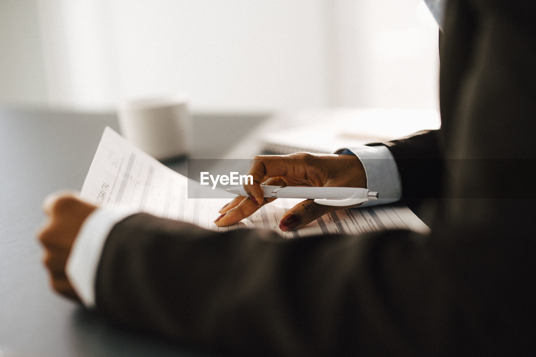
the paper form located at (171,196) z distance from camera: 558 millimetres
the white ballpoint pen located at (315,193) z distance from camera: 532 millimetres
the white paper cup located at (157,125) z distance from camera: 734 millimetres
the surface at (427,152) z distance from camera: 592 millimetres
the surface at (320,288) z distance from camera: 374 millimetres
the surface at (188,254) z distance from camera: 389 millimetres
